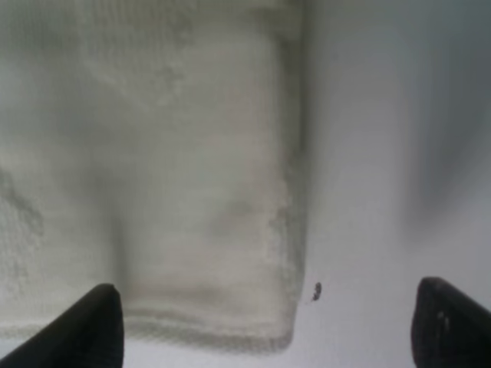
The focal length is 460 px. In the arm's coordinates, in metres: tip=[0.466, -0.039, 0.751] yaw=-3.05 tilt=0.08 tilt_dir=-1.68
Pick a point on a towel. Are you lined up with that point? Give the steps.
Towel: pixel (152, 157)
Spot straight below the gripper: (261, 290)
Gap right in the picture: about -0.028 m
Gap up in the picture: about 0.037 m
Picture right, in the arm's axes = (cos(yaw), sin(yaw)) = (cos(-3.05), sin(-3.05)) = (-0.996, -0.091)
Picture up, in the arm's axes = (-sin(yaw), cos(yaw)) = (0.091, -0.996)
Move = gap right * picture right + gap up * picture up = -0.028 * (-0.996, -0.091) + 0.037 * (0.091, -0.996) = (0.031, -0.034) m
New position = tip + move = (0.466, -0.039) + (0.031, -0.034) = (0.497, -0.073) m
Distance to move = sqrt(0.031^2 + (-0.034)^2) = 0.046 m
Lined up (within 0.02 m)? 0.046 >= 0.02, so no
